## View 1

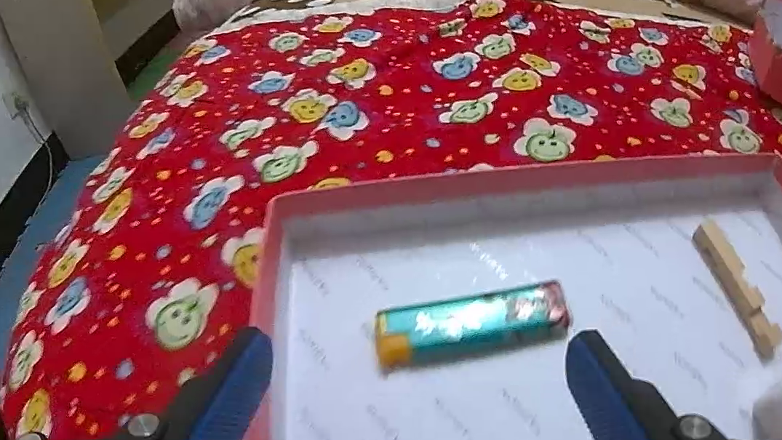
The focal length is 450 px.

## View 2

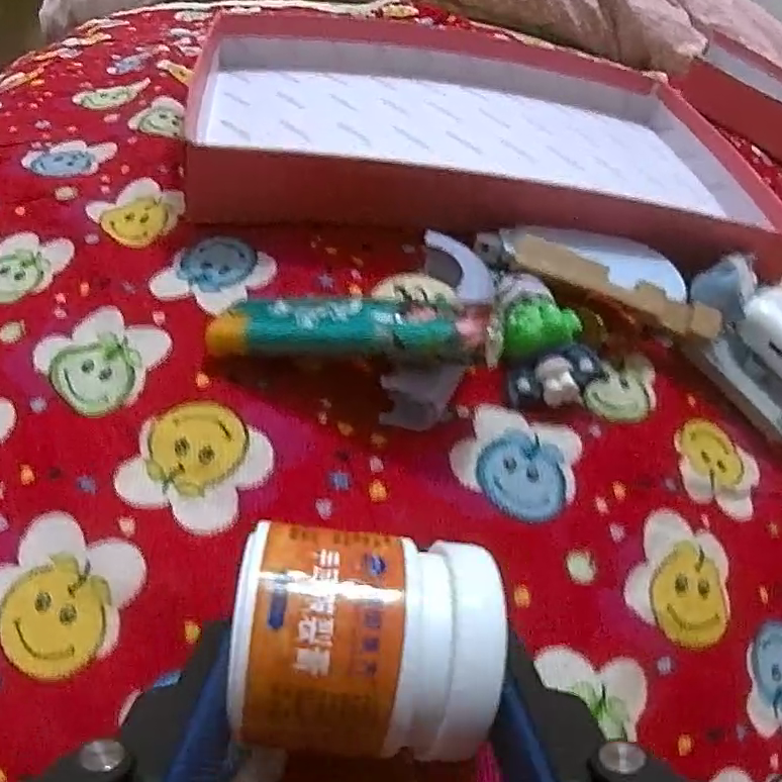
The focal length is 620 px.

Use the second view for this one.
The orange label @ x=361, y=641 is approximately 2.2 centimeters in width.
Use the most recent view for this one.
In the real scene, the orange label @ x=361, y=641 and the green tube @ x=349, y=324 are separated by 9.3 centimeters, point to point.
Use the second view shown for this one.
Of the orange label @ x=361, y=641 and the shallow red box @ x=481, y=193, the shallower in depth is the orange label.
